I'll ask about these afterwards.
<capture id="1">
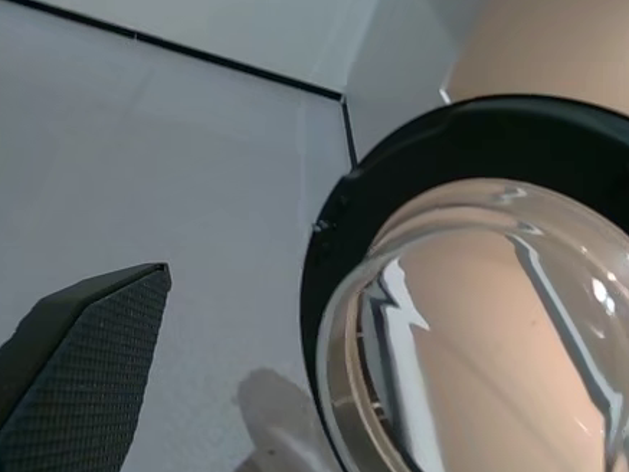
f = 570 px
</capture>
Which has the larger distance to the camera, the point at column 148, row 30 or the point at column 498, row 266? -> The point at column 148, row 30.
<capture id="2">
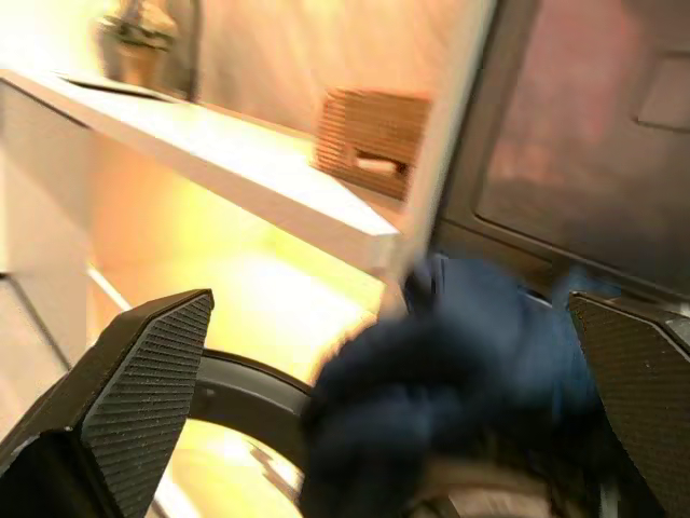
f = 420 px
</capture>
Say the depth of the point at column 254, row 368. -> 0.333 m.
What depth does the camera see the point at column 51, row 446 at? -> 0.059 m.
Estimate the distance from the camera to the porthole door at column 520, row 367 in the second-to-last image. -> 0.346 m.
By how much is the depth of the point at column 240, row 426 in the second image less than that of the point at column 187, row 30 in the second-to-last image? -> 1.316 m.
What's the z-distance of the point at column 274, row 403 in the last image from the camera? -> 0.324 m.
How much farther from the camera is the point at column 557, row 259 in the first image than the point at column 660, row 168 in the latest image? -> 0.065 m.
